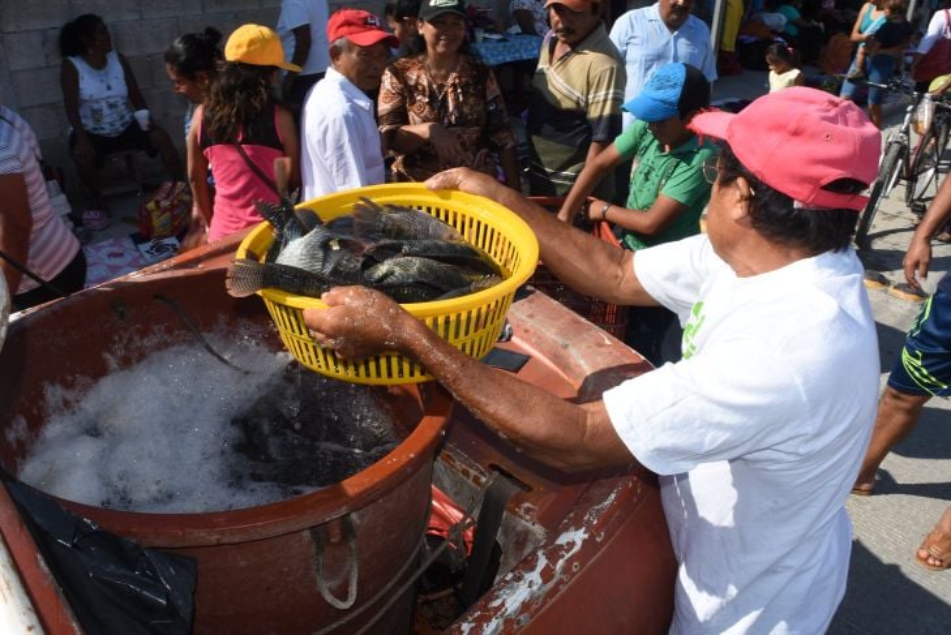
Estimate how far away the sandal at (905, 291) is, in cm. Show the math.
Opposite edges: (890, 286), (924, 299)
True span ~ 29.2 cm
Apparent span = sqrt((924 - 890)**2 + (299 - 286)**2) = 36 px
Focal length ~ 730 px
Depth = focal length * true span / apparent span = 730 * 29.2 / 36 = 592.1 cm
